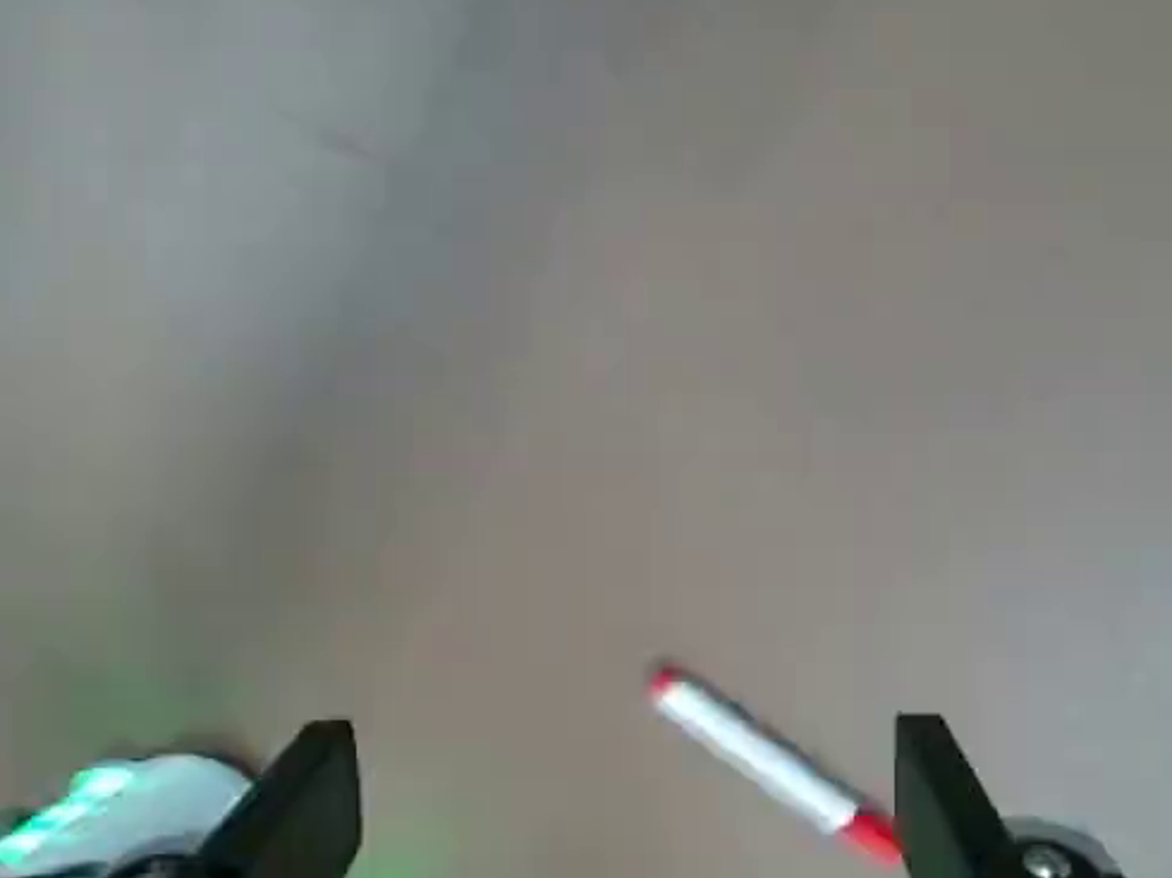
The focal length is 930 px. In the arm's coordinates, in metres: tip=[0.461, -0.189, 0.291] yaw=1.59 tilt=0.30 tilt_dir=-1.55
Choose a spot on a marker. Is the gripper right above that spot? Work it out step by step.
Marker: at (790, 778)
Where the gripper would land: (854, 446)
Error right in the image ≈ -0.030 m
Error up in the image ≈ -0.167 m
Image right, in the arm's axes = (cos(yaw), sin(yaw)) = (cos(1.59), sin(1.59)) = (-0.019, 1.000)
Image up, in the arm's axes = (-sin(yaw), cos(yaw)) = (-1.000, -0.019)
Move = error right × image right + error up × image up = -0.030 × (-0.019, 1.000) + (-0.167) × (-1.000, -0.019) = (0.168, -0.027) m
Target = tip + move = (0.461, -0.189) + (0.168, -0.027) = (0.629, -0.216) m
Distance to move = √(0.168² + (-0.027)²) = 0.170 m
Lined up (within 0.02 m)? 0.170 ≥ 0.02, so no
